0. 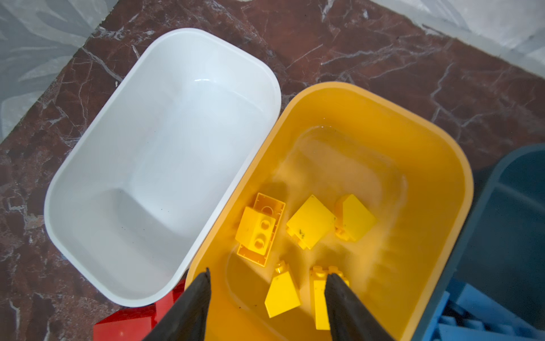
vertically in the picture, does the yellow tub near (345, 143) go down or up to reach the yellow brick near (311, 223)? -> down
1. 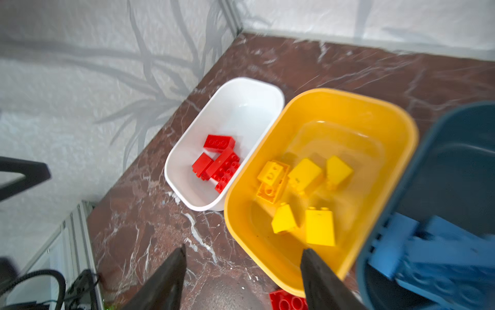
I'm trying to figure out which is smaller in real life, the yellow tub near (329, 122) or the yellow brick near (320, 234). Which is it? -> yellow brick
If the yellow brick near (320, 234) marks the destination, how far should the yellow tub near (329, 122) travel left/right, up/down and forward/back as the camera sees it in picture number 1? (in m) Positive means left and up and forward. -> (+0.053, -0.146, -0.084)
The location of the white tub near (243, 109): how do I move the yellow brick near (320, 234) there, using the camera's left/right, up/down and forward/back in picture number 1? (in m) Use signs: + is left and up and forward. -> (+0.094, +0.194, +0.191)
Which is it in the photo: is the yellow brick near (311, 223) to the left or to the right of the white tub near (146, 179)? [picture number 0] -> right
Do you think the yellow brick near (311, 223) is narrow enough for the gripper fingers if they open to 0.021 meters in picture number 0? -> No.
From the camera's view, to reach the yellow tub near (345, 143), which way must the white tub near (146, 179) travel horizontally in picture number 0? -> right
